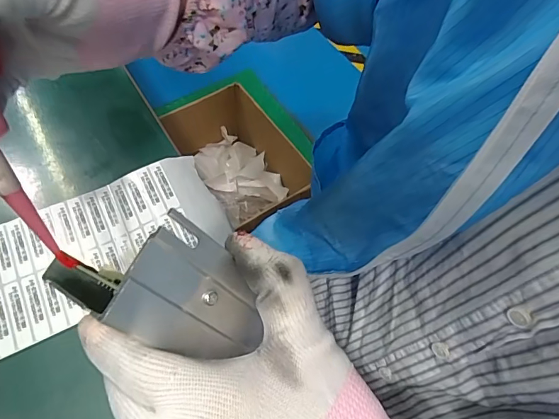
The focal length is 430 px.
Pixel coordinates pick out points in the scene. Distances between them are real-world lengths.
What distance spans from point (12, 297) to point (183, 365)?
0.211 meters

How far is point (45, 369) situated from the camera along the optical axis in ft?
0.921

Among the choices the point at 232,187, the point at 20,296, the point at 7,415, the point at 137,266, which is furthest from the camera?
the point at 232,187

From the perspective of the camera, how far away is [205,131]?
118.2 cm

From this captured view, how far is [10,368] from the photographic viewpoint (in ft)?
0.915

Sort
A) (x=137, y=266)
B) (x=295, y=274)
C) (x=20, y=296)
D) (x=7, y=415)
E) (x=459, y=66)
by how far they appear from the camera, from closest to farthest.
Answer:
(x=137, y=266) → (x=295, y=274) → (x=459, y=66) → (x=7, y=415) → (x=20, y=296)

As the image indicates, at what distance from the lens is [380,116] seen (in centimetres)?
34.7

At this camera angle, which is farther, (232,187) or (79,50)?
(232,187)

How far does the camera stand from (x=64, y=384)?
27.8cm

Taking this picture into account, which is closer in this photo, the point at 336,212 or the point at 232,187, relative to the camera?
the point at 336,212

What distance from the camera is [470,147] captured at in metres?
0.226

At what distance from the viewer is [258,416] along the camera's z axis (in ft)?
0.498

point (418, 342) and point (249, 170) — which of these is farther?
point (249, 170)

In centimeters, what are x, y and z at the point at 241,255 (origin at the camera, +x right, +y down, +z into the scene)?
(-1.8, 2.1, 19.1)

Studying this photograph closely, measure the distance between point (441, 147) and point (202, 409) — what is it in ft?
0.589

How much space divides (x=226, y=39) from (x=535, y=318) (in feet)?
0.763

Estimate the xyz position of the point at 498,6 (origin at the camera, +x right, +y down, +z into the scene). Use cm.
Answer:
(10.2, -9.6, 20.7)

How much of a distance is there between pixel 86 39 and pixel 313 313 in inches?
6.44

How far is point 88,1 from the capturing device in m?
0.176

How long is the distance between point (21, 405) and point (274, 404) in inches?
8.19

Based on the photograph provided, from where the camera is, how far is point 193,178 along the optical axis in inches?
14.30

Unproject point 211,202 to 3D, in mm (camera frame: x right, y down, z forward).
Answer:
(-57, -6, 351)

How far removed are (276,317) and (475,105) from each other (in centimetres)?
14.0
